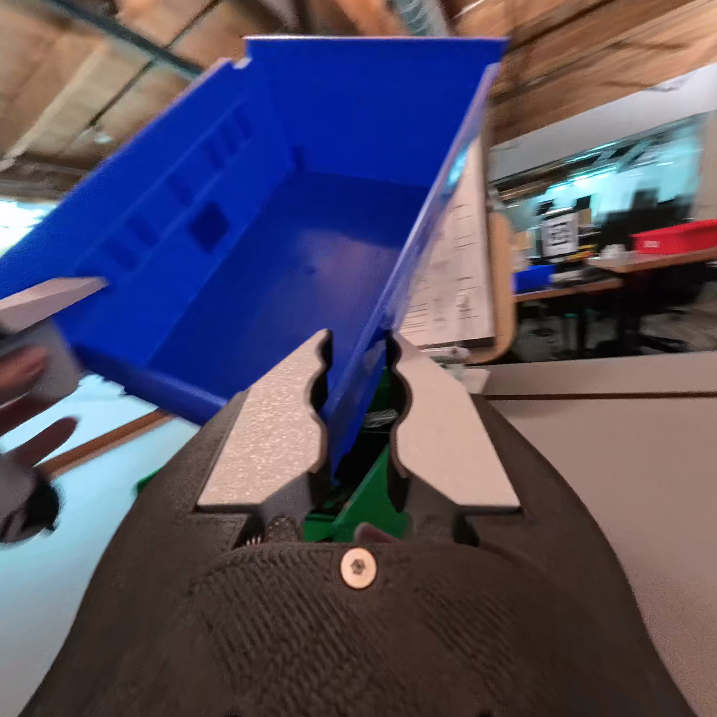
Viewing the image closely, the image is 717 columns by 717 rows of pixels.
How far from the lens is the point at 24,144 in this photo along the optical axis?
3.31 meters

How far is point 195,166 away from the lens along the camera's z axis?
24.1 centimetres

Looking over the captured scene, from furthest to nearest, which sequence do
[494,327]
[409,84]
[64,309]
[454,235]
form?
1. [454,235]
2. [494,327]
3. [409,84]
4. [64,309]

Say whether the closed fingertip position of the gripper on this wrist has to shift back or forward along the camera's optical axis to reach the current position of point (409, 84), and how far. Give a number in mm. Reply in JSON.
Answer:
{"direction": "forward", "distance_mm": 80}

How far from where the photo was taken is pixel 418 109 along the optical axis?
243 millimetres

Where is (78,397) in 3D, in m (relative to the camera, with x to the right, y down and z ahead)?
(-1.158, 0.163, 1.243)

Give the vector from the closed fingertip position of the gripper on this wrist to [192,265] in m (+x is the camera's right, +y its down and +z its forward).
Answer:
(-0.143, -0.066, 0.107)

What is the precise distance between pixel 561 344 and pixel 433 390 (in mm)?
3271

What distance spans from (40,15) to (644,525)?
446.6 cm

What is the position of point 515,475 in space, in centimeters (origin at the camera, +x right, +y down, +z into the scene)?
(3.6, 2.7, 6.9)

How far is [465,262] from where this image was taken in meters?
0.46

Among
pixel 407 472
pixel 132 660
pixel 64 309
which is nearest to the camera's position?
pixel 132 660

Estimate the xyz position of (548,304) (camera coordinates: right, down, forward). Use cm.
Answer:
(96.2, -27.5, 152.4)

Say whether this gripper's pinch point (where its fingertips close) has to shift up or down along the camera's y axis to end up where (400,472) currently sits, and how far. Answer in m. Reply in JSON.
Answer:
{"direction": "down", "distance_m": 0.041}

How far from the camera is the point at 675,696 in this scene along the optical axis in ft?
0.13

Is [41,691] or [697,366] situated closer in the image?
[41,691]

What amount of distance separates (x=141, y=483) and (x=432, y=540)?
1.477 ft

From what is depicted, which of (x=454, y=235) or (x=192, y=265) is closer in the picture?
(x=192, y=265)

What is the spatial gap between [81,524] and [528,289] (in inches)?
74.64

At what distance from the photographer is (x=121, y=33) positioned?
2.19 metres

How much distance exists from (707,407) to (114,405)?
1.32 metres

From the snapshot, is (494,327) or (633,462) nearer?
(633,462)

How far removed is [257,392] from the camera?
0.09 metres

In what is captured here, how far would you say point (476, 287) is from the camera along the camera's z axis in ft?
1.47

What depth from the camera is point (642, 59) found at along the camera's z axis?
14.553 feet

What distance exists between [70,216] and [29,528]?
0.19 metres

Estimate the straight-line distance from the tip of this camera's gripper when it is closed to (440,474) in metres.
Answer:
0.10
